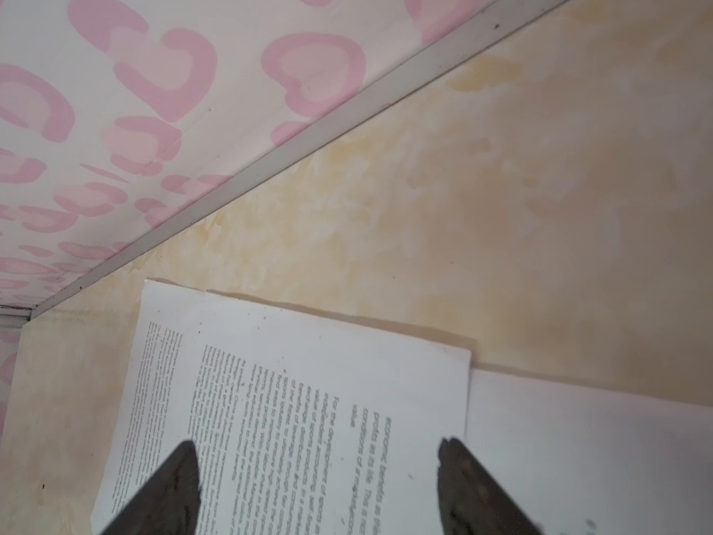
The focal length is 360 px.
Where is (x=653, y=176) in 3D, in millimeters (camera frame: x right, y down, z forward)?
(88, -26, 119)

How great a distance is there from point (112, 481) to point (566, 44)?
40.5 centimetres

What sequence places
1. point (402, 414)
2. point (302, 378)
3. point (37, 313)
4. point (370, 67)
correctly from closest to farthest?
point (402, 414) < point (302, 378) < point (370, 67) < point (37, 313)

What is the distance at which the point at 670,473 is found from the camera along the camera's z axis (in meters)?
0.107

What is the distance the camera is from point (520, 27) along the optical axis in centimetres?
15.2

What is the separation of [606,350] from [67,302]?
573 millimetres

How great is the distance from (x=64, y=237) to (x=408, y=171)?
0.406 m

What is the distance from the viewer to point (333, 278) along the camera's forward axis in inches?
7.27

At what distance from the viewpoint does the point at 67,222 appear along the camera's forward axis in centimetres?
34.0

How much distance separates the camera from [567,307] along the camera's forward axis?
0.126m

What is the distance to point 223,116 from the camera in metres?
0.228

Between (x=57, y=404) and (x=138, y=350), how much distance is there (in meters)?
0.222

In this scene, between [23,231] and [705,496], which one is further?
[23,231]

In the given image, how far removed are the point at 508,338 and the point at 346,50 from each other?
158 mm

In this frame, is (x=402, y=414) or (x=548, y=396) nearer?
(x=548, y=396)

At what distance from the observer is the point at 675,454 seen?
0.107 meters

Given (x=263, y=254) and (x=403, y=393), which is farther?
(x=263, y=254)

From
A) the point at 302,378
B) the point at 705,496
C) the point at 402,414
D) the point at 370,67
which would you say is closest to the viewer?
the point at 705,496

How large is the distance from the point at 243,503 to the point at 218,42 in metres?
0.233

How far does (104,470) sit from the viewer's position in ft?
0.988

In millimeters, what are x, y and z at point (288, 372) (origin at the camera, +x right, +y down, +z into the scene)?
(-37, 53, 192)

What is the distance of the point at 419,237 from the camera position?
0.527 feet

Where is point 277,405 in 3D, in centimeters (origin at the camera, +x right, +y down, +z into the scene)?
(-4.4, 7.0, 19.3)
